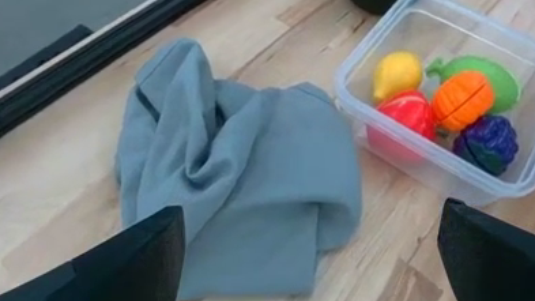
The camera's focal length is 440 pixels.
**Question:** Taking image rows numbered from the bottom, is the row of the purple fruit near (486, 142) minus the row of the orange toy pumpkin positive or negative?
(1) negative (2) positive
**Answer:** (1) negative

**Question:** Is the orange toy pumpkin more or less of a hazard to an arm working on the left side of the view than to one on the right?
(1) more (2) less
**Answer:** (2) less

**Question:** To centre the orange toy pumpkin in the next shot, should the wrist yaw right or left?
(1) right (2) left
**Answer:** (1) right

